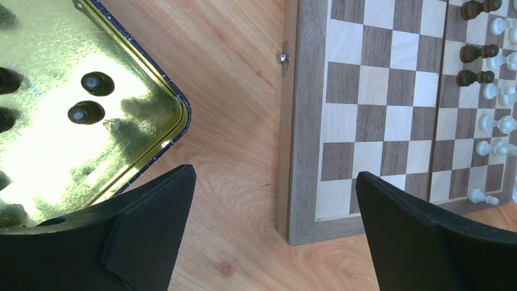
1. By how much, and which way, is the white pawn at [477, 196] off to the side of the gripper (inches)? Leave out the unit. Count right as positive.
8.3
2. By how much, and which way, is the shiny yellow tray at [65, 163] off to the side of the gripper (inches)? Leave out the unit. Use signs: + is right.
-5.2
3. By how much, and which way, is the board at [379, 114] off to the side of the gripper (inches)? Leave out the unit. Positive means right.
3.4
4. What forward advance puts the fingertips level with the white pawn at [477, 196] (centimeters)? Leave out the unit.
6.5
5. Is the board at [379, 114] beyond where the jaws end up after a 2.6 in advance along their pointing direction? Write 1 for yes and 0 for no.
1
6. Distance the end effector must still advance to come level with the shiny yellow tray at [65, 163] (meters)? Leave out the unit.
0.018
